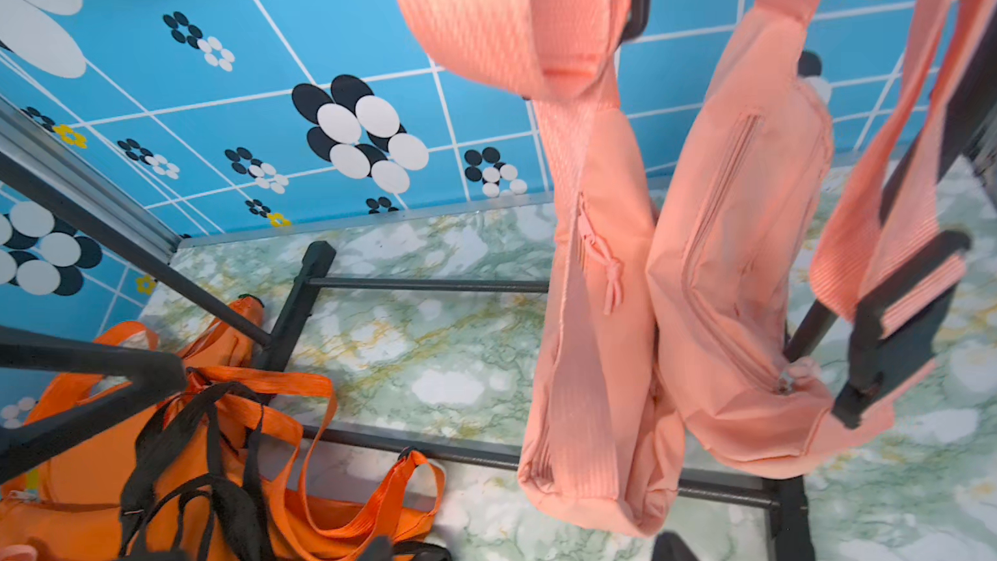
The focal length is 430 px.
If you cut the picture in two and binned the half with the black buckle seen at (884, 360), which half, right or left, did you bin?
right

A curtain is raised over the photo from its bottom edge. Which of the strap seen at (866, 248) or the black buckle seen at (884, 360) gets covered first?
the black buckle

